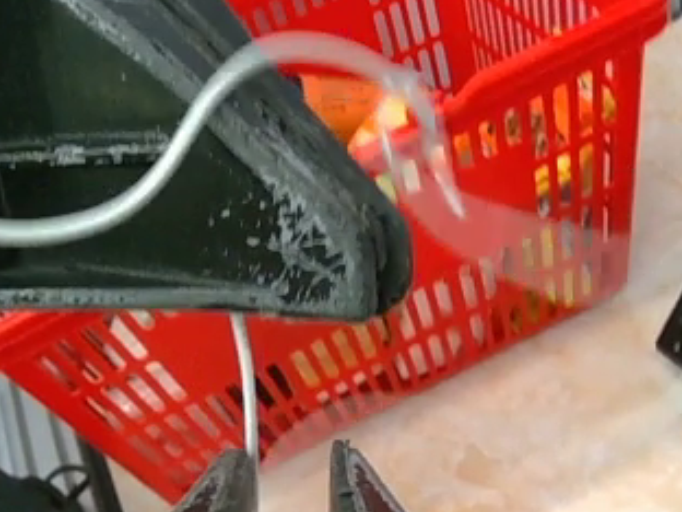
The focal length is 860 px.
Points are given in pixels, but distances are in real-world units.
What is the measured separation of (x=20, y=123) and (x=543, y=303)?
51.8cm

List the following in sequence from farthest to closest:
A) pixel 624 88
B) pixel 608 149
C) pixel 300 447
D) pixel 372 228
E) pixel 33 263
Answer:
1. pixel 300 447
2. pixel 608 149
3. pixel 624 88
4. pixel 33 263
5. pixel 372 228

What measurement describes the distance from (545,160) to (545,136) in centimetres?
1.6

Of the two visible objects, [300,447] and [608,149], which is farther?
[300,447]

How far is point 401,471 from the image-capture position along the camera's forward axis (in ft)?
1.95

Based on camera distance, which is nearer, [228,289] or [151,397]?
[228,289]

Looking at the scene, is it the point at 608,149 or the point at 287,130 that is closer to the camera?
the point at 287,130

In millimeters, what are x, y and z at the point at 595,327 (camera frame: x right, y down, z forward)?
(187, 53, 634)

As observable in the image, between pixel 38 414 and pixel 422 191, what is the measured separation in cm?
44.5

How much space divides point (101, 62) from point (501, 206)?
16.85 inches

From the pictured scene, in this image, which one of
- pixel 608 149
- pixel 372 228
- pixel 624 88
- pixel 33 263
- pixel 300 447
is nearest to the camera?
pixel 372 228

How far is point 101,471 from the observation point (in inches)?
26.88

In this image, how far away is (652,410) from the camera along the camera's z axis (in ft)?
1.86

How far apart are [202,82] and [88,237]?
3.6cm

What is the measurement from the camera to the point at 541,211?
555mm

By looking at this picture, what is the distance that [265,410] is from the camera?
578 mm

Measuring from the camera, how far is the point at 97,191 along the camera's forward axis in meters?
0.14

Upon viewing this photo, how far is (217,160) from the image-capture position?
123mm

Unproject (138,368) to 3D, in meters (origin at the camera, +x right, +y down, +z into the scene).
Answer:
(-0.122, 0.068, 0.508)

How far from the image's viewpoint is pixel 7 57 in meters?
0.14

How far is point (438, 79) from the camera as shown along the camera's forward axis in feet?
2.62

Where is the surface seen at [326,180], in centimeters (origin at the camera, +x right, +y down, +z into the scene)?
(-0.2, -1.0, 11.9)

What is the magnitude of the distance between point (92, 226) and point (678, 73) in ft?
2.59
